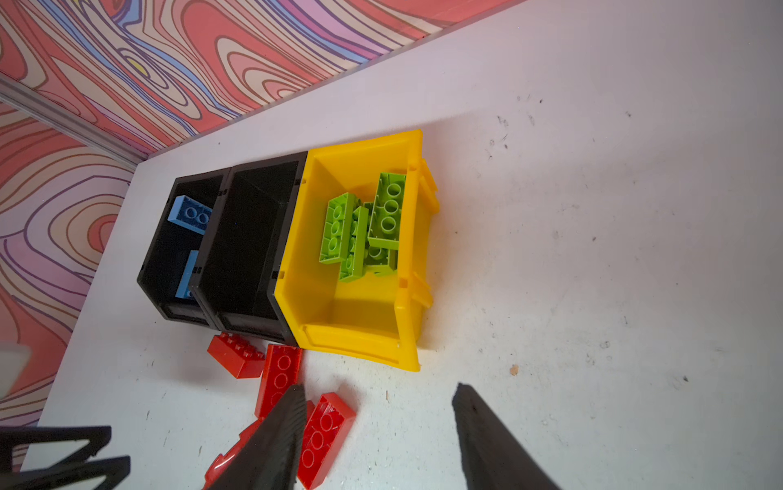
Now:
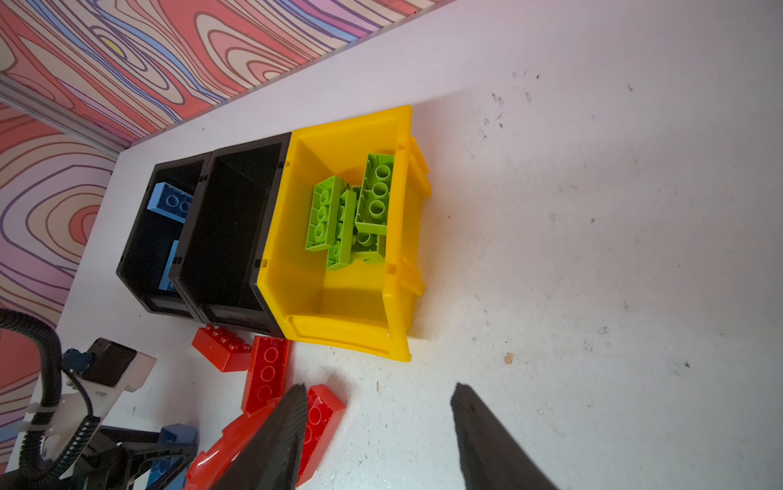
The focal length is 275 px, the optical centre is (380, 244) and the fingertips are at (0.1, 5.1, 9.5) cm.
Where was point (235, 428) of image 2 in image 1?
[250, 433]
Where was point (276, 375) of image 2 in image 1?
[289, 382]
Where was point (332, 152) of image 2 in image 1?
[346, 170]
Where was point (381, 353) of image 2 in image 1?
[391, 363]
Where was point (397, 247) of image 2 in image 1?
[408, 261]
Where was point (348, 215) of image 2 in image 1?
[360, 230]
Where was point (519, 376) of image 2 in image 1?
[524, 387]
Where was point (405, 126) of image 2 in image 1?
[416, 149]
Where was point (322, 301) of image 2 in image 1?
[334, 311]
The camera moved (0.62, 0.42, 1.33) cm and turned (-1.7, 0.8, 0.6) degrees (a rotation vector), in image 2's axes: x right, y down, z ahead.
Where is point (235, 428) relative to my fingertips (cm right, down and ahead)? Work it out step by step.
In image 1: (250, 433)
Lens distortion: small
Without the rotation = (250, 433) rotated by (1.7, -0.8, -0.6) degrees = (250, 424)
Parallax in x = 250 − 235 = 15 px
Pixels from centre = 250 − 380 = -130 px
Depth = (focal length × move right − pixels from centre × move ahead) / parallax = (275 × 0.62 − (-130) × 1.33) / 15 = (170.5 − (-172.9)) / 15 = 343.4 / 15 = 22.9 cm
Right of the camera ≈ -12.1 cm
Down from the camera ≈ 14.3 cm
Offset = (right, down, depth) − fingertips = (-12.1, 14.3, 22.9) − (0.1, 5.1, 9.5) = (-12.2, 9.2, 13.4) cm
Between the fingers? no
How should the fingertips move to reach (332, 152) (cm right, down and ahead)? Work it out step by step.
In image 1: (346, 170)
Lens distortion: small
Without the rotation = (346, 170) rotated by (1.7, -0.8, -0.6) degrees = (341, 161)
Parallax in x = 341 − 332 = 9 px, too small to triangulate
Depth ≈ 26.9 cm
Right of the camera ≈ -4.7 cm
Down from the camera ≈ -8.4 cm
Offset = (right, down, depth) − fingertips = (-4.7, -8.4, 26.9) − (0.1, 5.1, 9.5) = (-4.8, -13.5, 17.4) cm
Between the fingers? no
